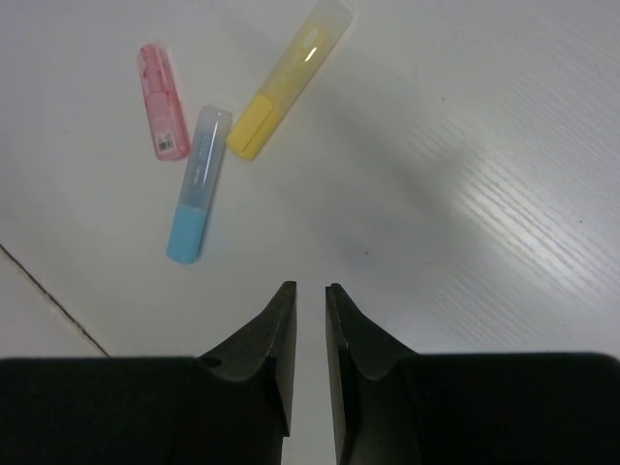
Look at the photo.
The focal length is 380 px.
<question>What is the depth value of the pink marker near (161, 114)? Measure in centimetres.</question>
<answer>28 centimetres</answer>
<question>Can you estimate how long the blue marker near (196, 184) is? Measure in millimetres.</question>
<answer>115 millimetres</answer>
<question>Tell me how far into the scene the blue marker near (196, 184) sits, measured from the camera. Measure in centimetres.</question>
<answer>28 centimetres</answer>
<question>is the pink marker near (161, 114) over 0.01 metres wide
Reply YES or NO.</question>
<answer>YES</answer>
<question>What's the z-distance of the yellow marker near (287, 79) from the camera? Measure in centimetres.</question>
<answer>25 centimetres</answer>
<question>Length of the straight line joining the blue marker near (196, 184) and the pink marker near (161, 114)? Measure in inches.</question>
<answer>2 inches</answer>
